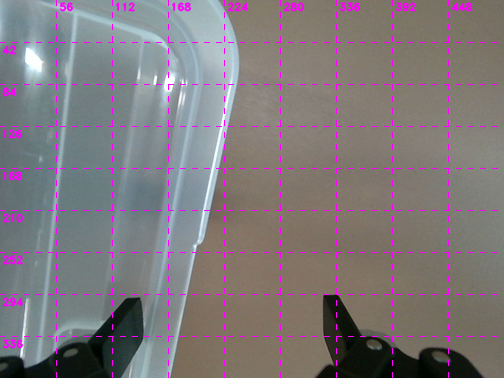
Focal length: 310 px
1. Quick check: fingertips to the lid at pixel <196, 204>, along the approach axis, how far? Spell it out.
Two centimetres
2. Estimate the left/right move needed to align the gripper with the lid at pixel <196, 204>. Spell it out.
Left: two centimetres
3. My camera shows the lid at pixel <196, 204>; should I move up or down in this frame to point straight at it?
Up
